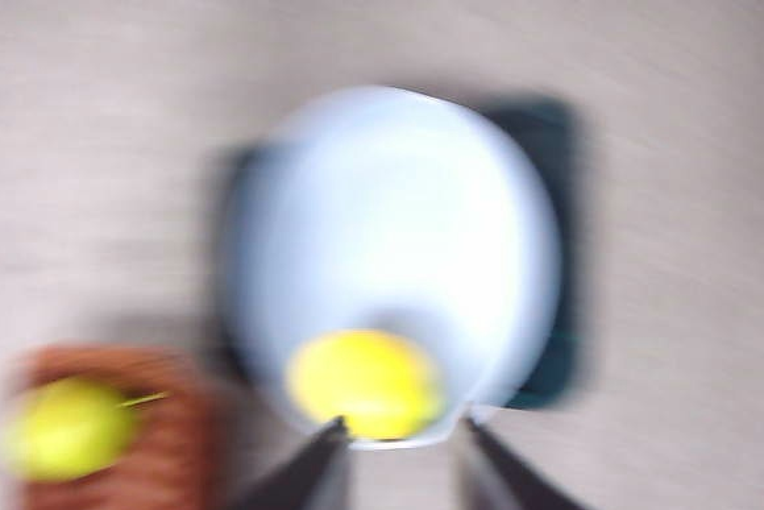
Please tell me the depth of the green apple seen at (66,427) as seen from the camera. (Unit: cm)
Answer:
40.9 centimeters.
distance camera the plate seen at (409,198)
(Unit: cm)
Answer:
34.7 centimeters.
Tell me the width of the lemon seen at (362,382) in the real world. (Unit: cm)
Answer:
5.7 centimeters.
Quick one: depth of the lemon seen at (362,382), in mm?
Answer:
298 millimeters.
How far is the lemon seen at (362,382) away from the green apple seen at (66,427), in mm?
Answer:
242 millimeters.
